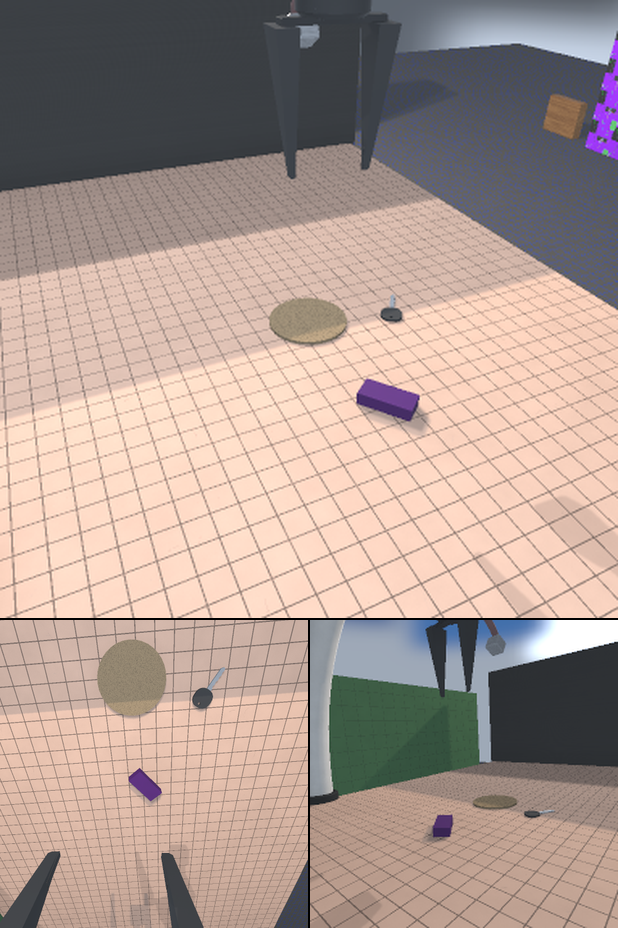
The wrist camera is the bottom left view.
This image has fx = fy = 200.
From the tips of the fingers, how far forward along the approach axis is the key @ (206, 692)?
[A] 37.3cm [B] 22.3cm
B
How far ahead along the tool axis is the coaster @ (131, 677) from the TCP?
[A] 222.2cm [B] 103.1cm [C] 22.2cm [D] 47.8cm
C
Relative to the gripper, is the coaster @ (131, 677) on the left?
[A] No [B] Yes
A
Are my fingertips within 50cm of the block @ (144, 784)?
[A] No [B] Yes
B
